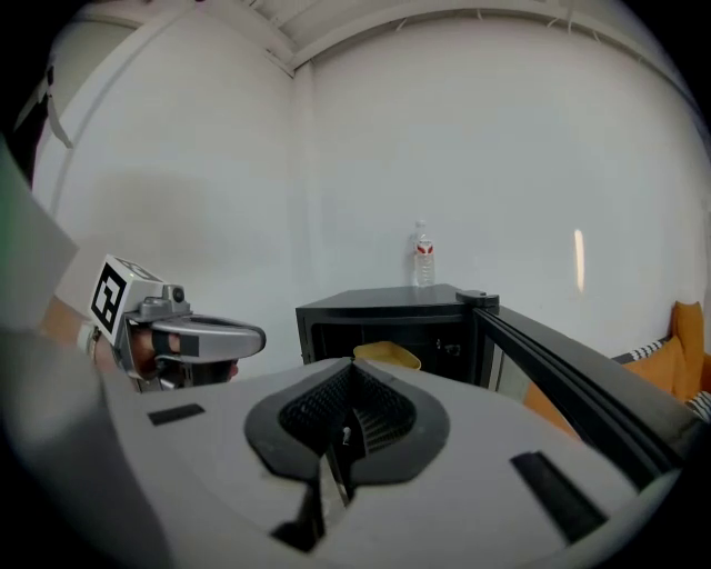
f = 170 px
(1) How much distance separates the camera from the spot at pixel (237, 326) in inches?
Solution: roughly 5.7 inches
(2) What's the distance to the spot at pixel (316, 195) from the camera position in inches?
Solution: roughly 29.4 inches
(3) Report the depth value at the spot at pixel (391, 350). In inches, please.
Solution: roughly 17.0 inches
